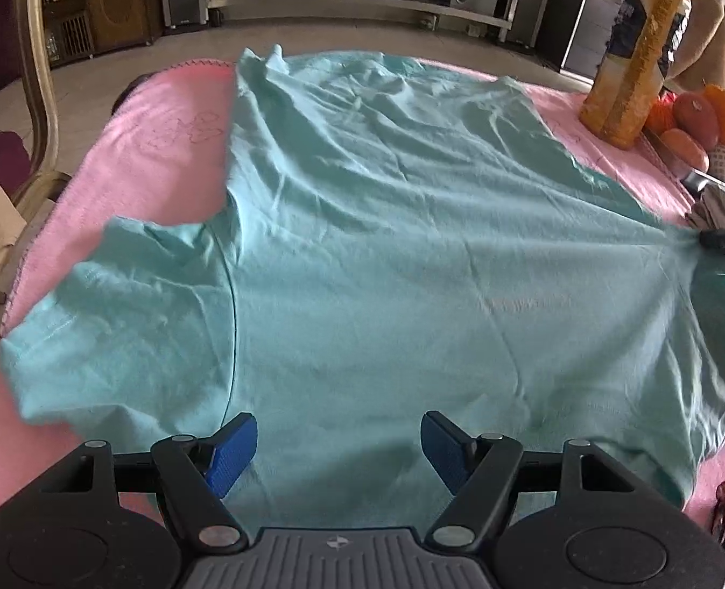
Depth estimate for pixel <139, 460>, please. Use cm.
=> Somewhere near 8.4 centimeters.
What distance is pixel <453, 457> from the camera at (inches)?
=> Pixel <453, 457> sits about 4.3 inches away.
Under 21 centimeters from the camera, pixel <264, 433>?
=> yes
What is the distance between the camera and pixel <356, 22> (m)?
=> Its depth is about 1.866 meters.
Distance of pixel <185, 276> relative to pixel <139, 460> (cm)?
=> Close to 13.4 centimeters.
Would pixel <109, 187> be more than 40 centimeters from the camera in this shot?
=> no
